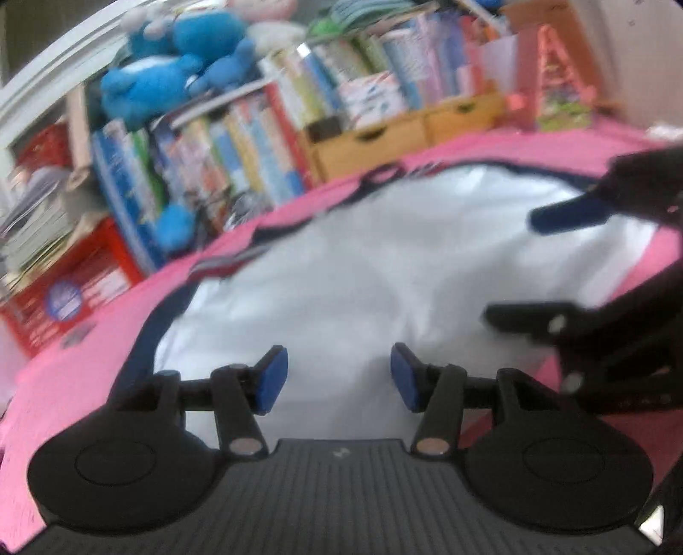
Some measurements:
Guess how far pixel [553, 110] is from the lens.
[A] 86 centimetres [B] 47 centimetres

B

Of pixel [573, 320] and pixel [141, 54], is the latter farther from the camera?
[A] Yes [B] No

A

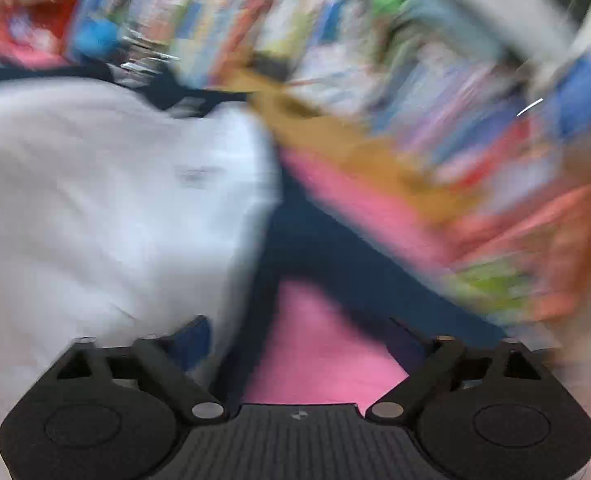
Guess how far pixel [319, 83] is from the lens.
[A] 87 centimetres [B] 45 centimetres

B

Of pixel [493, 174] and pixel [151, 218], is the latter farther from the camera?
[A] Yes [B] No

B

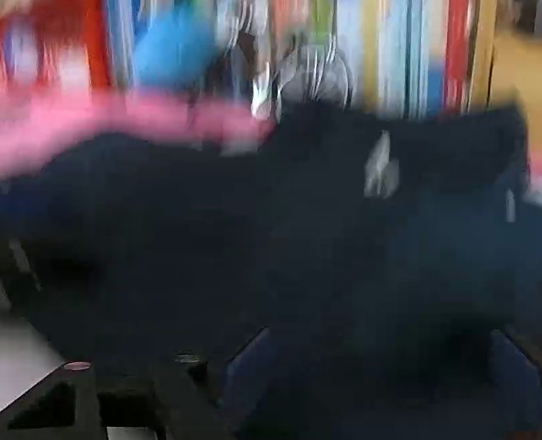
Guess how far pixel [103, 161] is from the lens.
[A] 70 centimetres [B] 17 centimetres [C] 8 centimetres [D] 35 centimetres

D

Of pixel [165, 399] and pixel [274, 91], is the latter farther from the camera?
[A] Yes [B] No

A

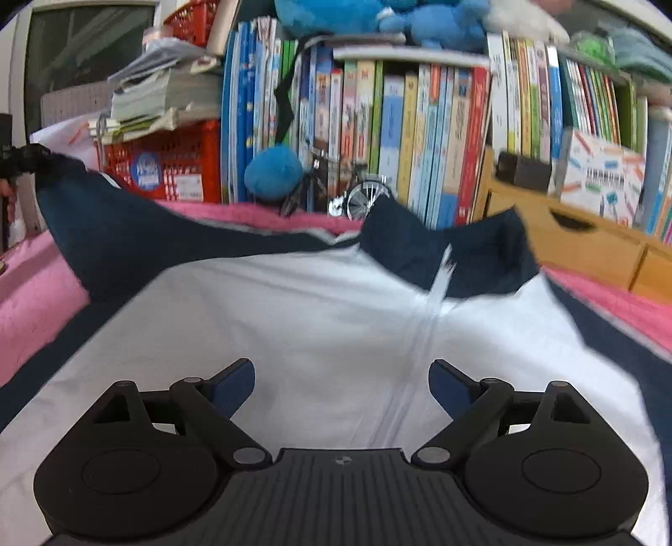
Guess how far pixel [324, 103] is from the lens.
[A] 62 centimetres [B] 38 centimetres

B

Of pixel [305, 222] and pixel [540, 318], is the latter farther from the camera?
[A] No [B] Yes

A

